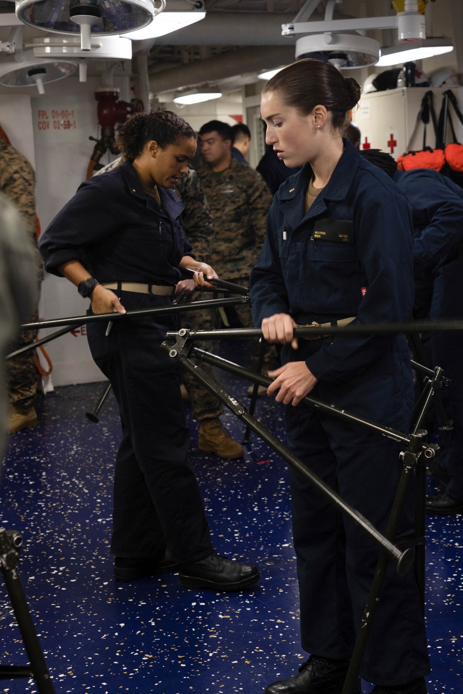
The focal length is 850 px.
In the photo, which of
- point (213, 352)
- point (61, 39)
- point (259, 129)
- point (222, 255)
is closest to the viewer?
point (61, 39)

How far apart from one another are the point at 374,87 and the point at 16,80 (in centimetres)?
400

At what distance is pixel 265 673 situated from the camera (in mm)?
2530

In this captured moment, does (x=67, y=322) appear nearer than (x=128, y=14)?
Yes

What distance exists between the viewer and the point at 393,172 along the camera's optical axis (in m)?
3.59

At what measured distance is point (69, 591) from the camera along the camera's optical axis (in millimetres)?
3186

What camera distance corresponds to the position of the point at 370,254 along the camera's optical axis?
6.75 ft

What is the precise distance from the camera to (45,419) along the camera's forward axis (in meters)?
5.81

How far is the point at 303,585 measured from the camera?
2371 millimetres

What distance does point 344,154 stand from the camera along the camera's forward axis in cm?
218

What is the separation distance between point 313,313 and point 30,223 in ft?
12.3

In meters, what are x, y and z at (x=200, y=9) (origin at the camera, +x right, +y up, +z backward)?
(-0.17, 1.87, -4.69)

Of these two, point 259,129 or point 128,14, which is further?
point 259,129

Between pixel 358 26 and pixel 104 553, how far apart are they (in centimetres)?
326

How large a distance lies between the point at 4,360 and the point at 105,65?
5.88 metres

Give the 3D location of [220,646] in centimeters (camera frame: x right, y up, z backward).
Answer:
(-4, -96, -271)

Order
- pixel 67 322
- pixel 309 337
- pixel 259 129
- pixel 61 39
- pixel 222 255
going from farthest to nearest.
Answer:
1. pixel 259 129
2. pixel 222 255
3. pixel 61 39
4. pixel 67 322
5. pixel 309 337

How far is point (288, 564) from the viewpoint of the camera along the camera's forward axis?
3314 mm

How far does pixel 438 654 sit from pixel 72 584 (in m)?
1.41

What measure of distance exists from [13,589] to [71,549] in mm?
2190

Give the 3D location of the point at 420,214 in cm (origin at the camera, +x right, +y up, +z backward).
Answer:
(79, 56, -354)

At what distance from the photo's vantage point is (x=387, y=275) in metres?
2.04

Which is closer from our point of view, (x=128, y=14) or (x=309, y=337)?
(x=309, y=337)
